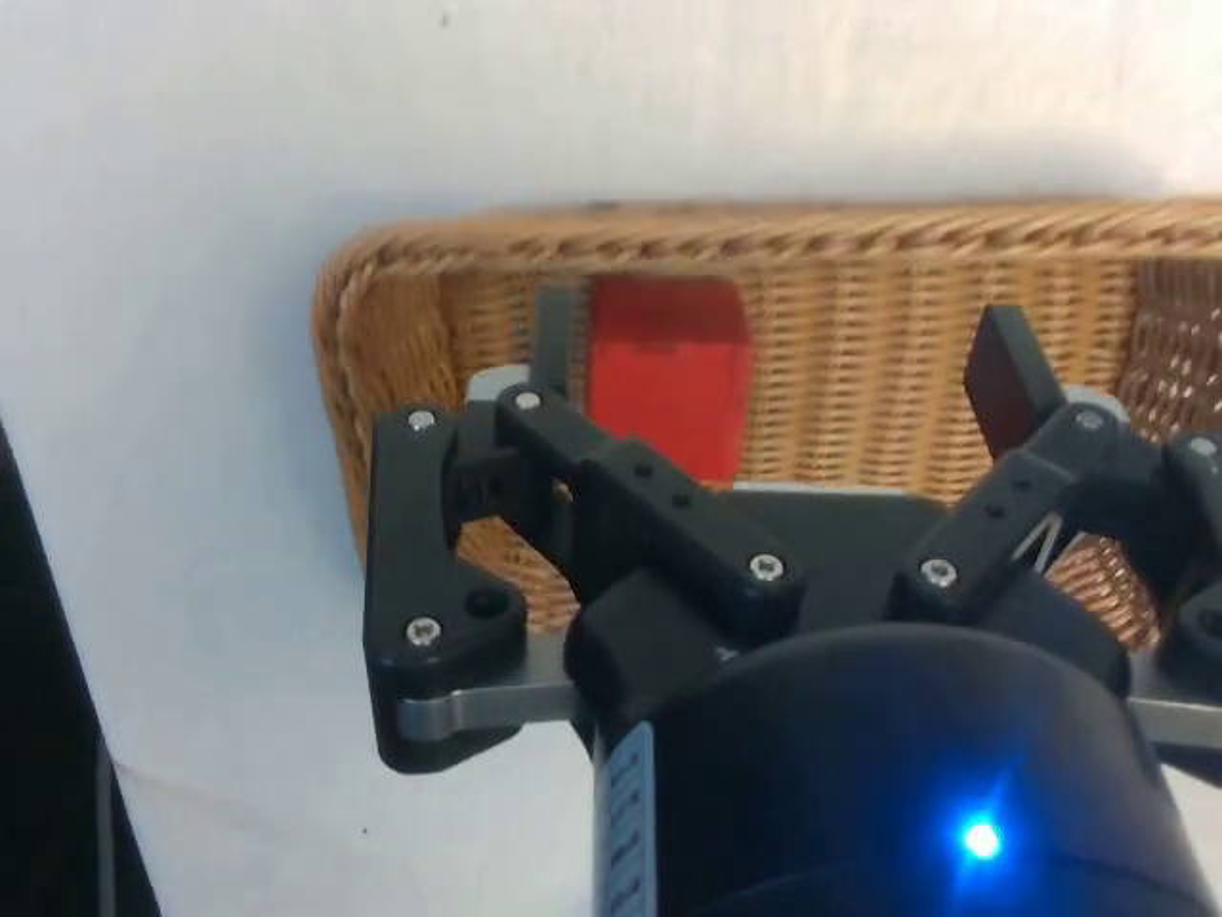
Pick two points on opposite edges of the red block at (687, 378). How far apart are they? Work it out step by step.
Physical size ≈ 4.9 cm
Edges: (589, 375), (750, 381)
Size in the image = sqrt((750 - 589)^2 + (381 - 375)^2) = 161 px
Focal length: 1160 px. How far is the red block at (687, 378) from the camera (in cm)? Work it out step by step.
Distance = focal length * physical size / size in the image = 1160 * 4.9 / 161 = 35.3 cm
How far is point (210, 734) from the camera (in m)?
0.558
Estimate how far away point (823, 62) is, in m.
0.364
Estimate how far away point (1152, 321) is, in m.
0.393
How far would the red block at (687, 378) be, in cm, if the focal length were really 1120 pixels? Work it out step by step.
Distance = focal length * physical size / size in the image = 1120 * 4.9 / 161 = 34.1 cm
